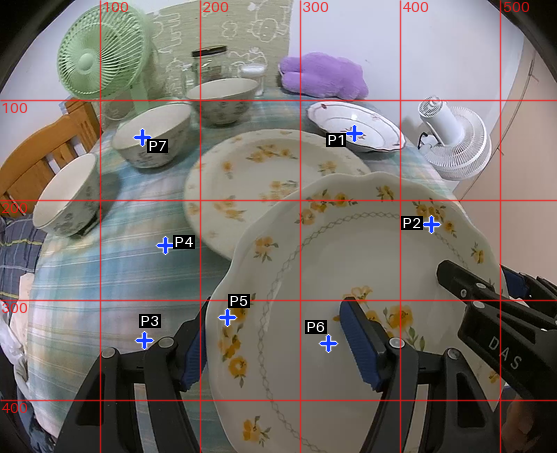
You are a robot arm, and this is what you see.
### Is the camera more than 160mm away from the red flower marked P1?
yes

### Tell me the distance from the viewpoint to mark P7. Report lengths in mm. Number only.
250

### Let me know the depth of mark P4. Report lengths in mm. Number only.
200

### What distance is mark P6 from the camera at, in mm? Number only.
112

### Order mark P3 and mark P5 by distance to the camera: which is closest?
mark P5

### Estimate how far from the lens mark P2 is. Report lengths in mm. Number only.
134

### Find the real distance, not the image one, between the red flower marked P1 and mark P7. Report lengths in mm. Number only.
352

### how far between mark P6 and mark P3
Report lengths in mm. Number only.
157

